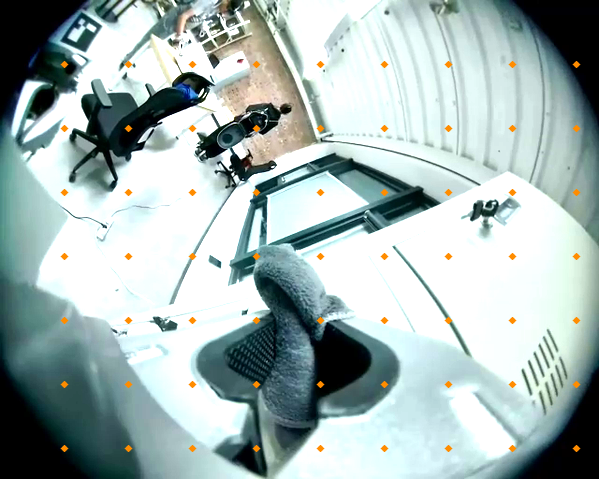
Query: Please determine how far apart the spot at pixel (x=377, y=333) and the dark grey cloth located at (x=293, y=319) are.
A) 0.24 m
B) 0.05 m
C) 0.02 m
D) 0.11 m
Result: B
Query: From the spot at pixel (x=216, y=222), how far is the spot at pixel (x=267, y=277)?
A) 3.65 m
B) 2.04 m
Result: B
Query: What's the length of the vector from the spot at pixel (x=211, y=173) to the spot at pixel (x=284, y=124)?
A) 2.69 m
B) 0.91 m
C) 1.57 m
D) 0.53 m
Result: A
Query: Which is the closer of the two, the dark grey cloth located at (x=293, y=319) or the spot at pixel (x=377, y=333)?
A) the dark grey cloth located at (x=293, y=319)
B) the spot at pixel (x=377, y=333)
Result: B
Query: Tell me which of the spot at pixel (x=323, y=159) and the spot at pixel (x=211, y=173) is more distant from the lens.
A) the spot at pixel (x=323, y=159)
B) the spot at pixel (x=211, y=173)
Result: A
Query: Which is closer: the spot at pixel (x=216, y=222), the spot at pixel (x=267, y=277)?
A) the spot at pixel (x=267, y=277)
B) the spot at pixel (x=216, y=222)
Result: A
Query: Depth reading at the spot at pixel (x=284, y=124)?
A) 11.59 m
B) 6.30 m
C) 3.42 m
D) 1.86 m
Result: C
